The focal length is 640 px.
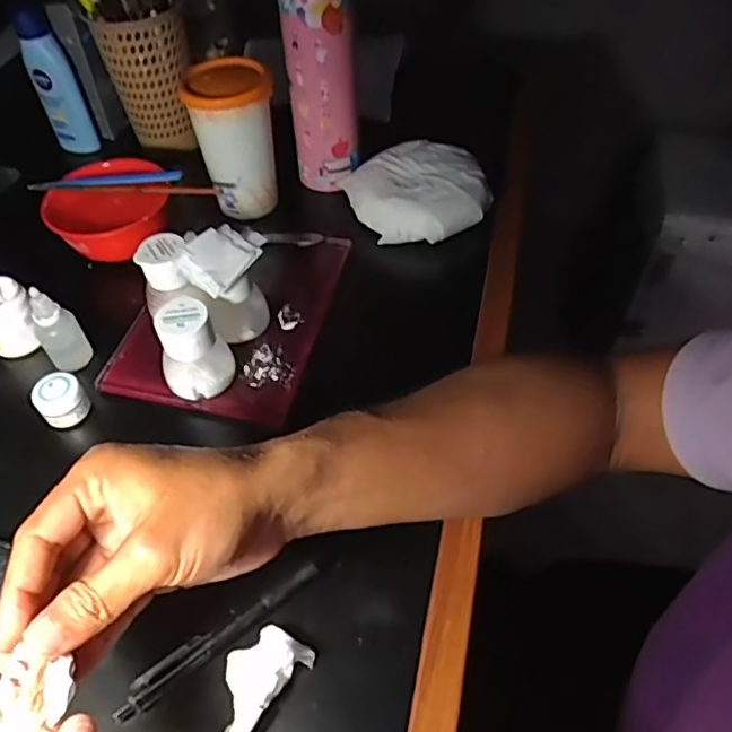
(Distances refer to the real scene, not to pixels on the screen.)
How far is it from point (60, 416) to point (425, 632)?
0.945ft

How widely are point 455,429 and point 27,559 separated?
0.218 metres

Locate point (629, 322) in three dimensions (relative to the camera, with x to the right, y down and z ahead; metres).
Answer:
(0.466, -0.077, 1.145)

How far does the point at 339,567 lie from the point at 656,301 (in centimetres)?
91.1

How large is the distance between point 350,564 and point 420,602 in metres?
0.047

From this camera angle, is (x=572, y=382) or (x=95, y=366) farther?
(x=95, y=366)

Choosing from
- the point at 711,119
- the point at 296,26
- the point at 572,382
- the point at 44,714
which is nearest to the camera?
the point at 44,714

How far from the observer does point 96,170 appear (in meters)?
0.562

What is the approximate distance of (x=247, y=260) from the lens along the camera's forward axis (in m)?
0.445

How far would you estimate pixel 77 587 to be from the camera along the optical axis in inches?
10.62

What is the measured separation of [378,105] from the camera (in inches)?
26.75

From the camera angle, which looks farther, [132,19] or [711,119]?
[711,119]

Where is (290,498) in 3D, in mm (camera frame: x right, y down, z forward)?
(-36, 64, 306)

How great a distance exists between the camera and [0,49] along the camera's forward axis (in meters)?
0.770

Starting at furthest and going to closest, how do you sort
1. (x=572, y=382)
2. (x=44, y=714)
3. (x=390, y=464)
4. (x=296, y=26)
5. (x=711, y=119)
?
(x=711, y=119) → (x=296, y=26) → (x=572, y=382) → (x=390, y=464) → (x=44, y=714)

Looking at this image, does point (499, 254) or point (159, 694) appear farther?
point (499, 254)

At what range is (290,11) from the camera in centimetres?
50.0

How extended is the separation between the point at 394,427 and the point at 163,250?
24.2cm

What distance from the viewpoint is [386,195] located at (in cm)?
56.1

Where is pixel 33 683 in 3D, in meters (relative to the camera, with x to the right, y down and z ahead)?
(-0.132, 0.126, 0.249)

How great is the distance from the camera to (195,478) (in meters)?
0.287

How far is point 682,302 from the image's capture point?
109.4 centimetres

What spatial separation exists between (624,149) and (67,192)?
85.3 centimetres
